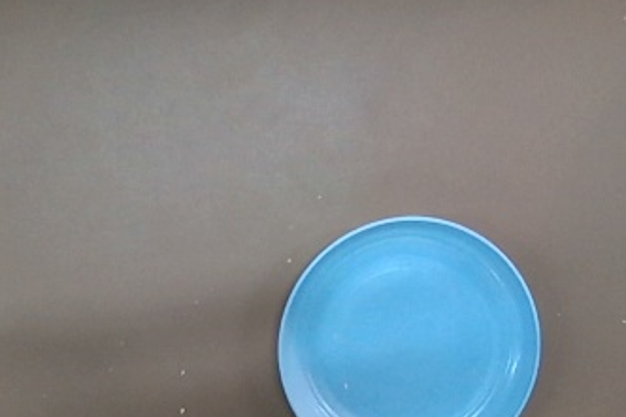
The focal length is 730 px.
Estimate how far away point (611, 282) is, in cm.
57.7
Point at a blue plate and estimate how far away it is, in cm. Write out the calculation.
Position in the image: (411, 323)
Endpoints: (280, 347), (540, 347)
Apparent size = 540 - 280 = 260 px
Real size: about 19.7 cm
Depth = focal length * real size / apparent size = 730 * 19.7 / 260 = 55.3 cm
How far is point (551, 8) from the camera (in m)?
0.560
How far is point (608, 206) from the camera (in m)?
0.573
